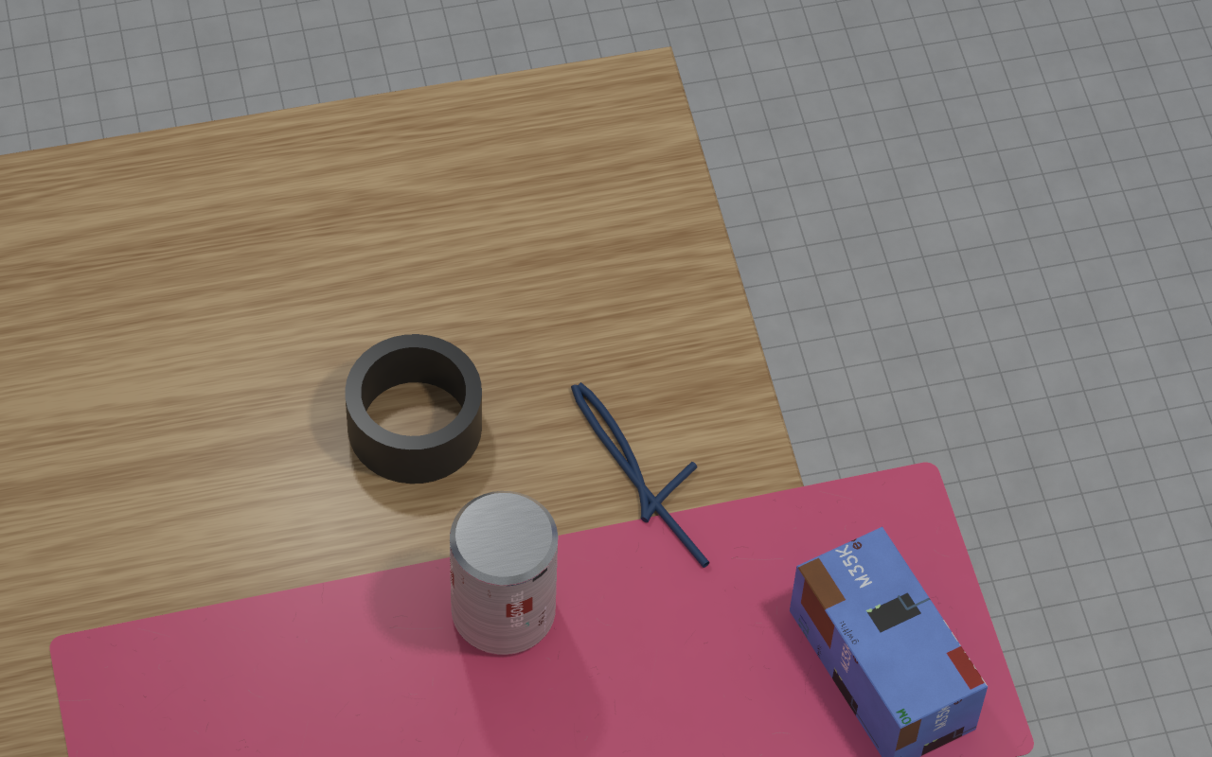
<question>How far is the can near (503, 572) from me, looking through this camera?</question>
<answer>220 cm</answer>
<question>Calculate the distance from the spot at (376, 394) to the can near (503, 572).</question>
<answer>25 cm</answer>
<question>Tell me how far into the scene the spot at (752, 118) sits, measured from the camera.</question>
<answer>347 cm</answer>
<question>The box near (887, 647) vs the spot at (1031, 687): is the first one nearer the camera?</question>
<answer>yes</answer>
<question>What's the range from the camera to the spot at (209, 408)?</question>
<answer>240 cm</answer>
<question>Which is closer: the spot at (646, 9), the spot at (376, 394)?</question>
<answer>the spot at (376, 394)</answer>
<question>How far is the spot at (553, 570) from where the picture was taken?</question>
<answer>223 cm</answer>
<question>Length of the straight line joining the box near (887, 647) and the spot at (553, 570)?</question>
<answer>24 cm</answer>
